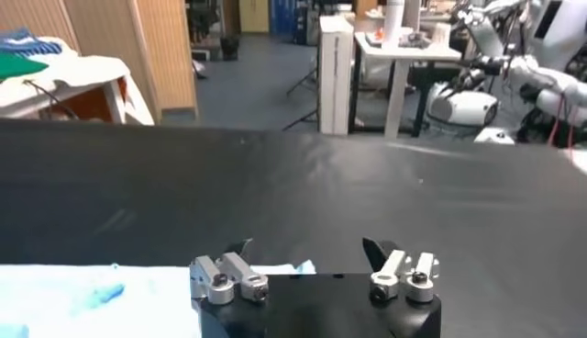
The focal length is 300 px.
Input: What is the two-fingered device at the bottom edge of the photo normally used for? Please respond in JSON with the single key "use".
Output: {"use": "grasping and holding objects"}
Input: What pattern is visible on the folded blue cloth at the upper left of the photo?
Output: The folded blue cloth has a pattern of stripes.
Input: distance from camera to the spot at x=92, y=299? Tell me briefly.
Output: Estimated at 25 centimetres.
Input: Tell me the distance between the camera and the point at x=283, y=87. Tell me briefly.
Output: 348 centimetres, roughly.
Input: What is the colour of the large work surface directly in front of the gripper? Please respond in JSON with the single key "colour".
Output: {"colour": "black"}
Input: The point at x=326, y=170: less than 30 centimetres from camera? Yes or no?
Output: no
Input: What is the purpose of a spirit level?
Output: A spirit level is used to check whether a surface is perfectly horizontal or vertical.
